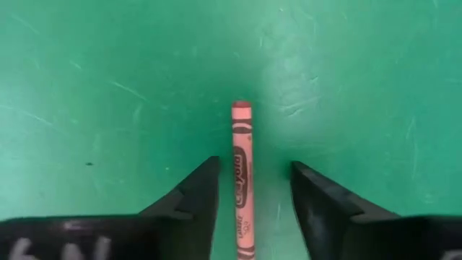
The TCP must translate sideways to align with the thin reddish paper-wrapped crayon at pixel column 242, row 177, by 0.007 m left.
